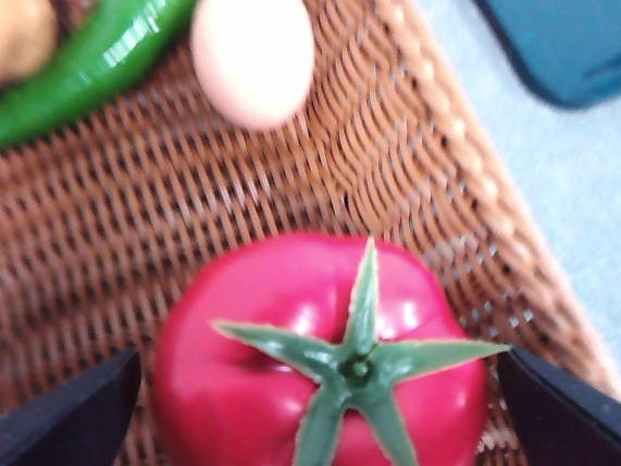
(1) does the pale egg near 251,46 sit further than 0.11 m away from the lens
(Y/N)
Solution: Y
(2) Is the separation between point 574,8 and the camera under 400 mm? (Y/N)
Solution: Y
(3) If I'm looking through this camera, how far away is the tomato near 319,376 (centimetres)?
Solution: 10.4 cm.
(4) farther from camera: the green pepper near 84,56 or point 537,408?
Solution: The green pepper near 84,56 sits farther back.
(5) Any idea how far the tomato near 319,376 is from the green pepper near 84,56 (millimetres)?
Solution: Around 145 mm.
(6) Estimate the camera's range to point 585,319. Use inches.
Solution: I'd estimate 5.1 in.
